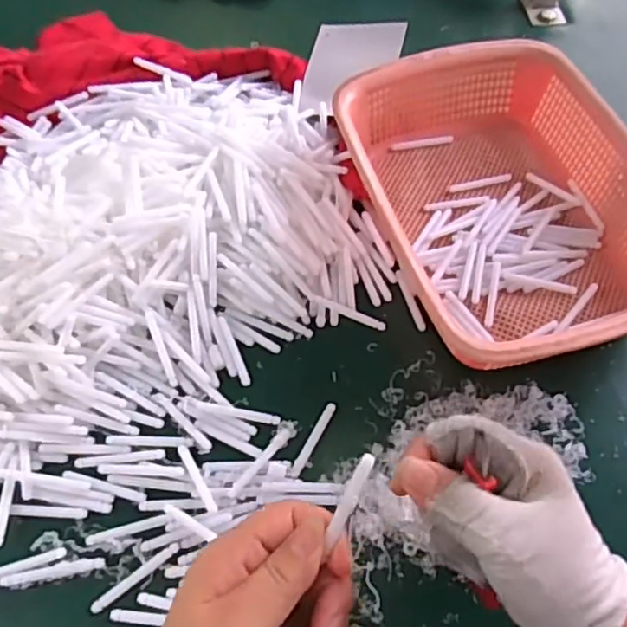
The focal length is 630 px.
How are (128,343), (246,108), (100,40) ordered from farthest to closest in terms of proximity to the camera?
(100,40) → (246,108) → (128,343)

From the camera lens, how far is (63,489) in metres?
0.434

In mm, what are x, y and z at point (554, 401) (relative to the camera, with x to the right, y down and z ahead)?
(176, 64, 442)

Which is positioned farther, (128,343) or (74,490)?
(128,343)

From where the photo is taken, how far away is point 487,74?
0.558 metres

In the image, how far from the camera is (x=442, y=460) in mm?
297

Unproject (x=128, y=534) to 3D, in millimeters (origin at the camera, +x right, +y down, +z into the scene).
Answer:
(-116, 141, 415)

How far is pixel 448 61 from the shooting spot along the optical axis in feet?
1.783

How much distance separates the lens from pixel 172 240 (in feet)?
1.635

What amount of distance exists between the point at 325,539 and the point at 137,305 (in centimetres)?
26.0

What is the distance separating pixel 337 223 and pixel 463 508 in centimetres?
30.2

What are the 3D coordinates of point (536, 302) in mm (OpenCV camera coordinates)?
(179, -9, 487)

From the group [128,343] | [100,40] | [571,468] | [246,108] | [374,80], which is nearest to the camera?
[571,468]

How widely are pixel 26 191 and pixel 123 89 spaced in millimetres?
161

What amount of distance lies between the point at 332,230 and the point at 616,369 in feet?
0.819

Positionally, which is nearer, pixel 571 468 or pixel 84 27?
pixel 571 468

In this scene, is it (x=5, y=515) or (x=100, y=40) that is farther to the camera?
(x=100, y=40)

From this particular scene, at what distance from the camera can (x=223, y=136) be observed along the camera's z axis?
0.551 metres

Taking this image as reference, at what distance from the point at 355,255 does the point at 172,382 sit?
17.5 cm

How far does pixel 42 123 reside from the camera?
612 mm

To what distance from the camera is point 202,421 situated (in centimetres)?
45.4

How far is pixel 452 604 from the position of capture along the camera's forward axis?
0.382m

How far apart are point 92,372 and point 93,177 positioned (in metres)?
0.158
